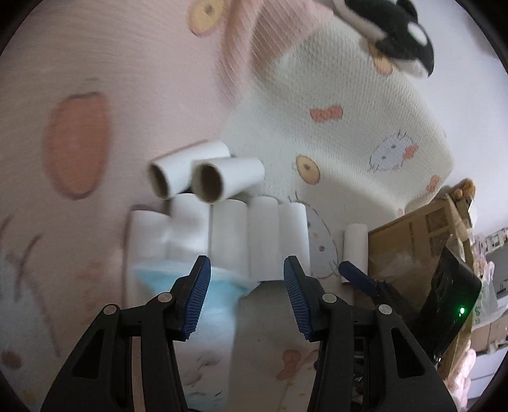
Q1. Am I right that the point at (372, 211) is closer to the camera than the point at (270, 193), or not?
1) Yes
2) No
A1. 2)

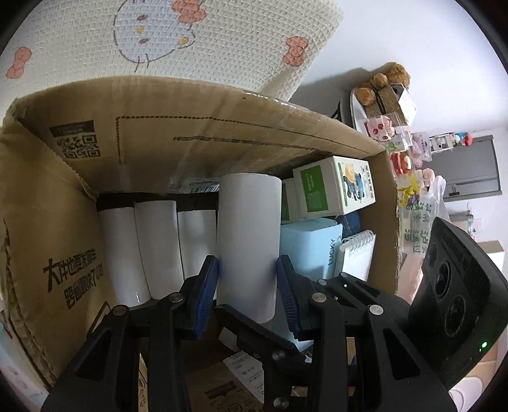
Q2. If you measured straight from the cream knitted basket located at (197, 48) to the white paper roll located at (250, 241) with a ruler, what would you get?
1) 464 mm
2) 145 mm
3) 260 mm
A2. 3)

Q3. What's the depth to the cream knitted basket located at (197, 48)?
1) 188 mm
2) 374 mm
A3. 1)

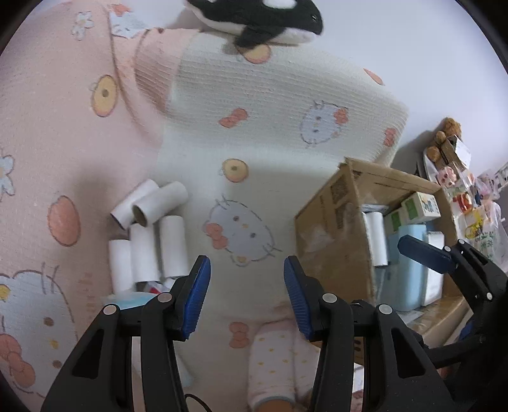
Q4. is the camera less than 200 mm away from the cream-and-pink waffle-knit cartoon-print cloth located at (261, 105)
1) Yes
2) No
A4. 2)

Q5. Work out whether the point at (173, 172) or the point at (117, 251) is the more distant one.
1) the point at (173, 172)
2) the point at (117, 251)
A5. 1)

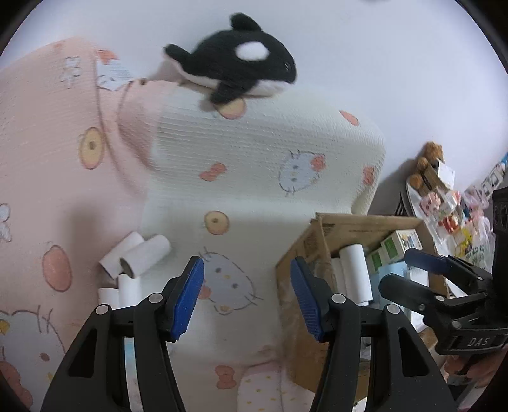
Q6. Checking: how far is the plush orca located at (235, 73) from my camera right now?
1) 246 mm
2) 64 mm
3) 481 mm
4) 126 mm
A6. 1)

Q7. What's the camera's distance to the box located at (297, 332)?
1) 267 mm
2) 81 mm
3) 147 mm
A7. 1)

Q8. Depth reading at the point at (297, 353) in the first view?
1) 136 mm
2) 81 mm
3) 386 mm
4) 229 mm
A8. 4)

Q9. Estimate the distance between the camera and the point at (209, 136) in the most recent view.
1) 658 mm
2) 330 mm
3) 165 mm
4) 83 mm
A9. 2)

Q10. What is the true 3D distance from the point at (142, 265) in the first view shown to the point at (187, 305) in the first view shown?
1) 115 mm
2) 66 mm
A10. 1)

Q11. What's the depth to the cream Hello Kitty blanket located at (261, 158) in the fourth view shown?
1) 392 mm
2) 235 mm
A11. 1)

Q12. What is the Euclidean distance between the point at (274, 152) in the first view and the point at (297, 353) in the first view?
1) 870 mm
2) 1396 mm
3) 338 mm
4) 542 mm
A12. 3)

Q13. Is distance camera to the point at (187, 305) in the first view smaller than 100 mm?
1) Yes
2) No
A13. 1)

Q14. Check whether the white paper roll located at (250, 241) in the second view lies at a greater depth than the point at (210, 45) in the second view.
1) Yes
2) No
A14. 2)

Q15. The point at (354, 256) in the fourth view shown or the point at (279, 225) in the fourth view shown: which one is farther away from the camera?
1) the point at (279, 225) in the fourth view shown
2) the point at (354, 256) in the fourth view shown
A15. 1)

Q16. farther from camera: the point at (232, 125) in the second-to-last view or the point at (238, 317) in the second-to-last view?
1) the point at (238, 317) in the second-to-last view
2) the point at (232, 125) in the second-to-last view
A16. 2)

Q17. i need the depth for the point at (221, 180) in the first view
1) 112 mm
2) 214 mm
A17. 2)

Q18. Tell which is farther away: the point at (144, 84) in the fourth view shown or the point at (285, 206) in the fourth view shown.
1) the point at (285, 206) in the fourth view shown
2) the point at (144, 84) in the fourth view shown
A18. 1)

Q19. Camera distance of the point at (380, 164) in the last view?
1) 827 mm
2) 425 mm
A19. 2)

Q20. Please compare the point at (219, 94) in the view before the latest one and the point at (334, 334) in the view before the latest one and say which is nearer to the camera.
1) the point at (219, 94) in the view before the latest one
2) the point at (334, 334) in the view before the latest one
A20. 2)

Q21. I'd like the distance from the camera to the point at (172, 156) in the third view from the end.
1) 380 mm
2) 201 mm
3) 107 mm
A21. 3)

